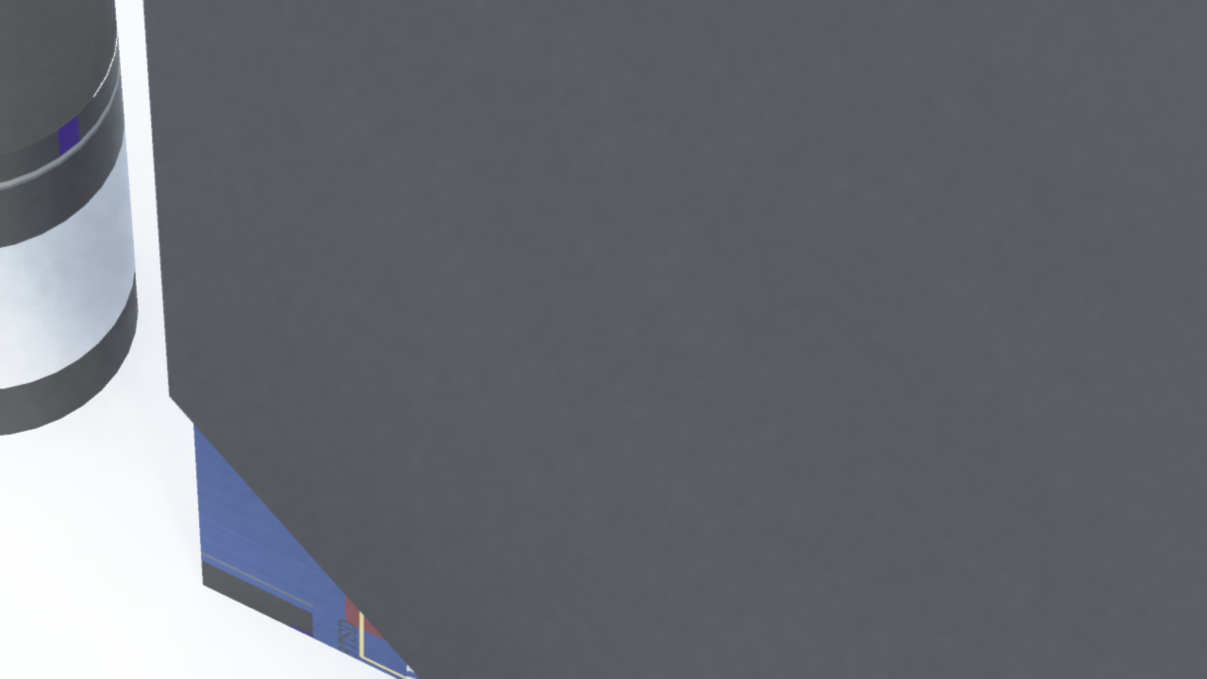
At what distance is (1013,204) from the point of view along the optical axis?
0.37 meters

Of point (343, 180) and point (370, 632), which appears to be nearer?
point (343, 180)

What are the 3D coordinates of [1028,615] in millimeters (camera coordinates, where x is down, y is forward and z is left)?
(27, 407, -42)

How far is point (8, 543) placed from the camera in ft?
2.40

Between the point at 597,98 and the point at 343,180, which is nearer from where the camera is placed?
the point at 597,98

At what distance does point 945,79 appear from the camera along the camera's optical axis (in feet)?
1.20

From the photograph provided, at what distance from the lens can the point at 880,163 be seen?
38.4cm

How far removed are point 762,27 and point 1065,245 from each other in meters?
0.04

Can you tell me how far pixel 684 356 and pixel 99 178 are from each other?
0.28 metres

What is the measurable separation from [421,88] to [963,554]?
0.09 m

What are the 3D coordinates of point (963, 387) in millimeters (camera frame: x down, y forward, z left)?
(5, 393, -34)

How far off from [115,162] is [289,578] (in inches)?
3.05

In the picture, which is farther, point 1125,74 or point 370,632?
point 370,632

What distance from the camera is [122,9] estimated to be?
2.635ft

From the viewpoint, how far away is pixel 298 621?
721mm

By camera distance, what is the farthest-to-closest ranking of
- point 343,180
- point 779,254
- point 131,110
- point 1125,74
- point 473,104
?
1. point 131,110
2. point 343,180
3. point 473,104
4. point 779,254
5. point 1125,74

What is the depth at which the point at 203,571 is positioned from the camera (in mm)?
724

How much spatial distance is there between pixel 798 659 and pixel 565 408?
4.1cm

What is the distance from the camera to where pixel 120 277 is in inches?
28.95

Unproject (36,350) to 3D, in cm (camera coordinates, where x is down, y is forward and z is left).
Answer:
(0.2, 72.7, 10.0)

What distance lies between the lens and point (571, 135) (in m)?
0.43

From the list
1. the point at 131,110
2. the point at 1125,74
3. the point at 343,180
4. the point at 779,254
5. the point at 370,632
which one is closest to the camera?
the point at 1125,74

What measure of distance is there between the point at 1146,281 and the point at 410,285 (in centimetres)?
15.3
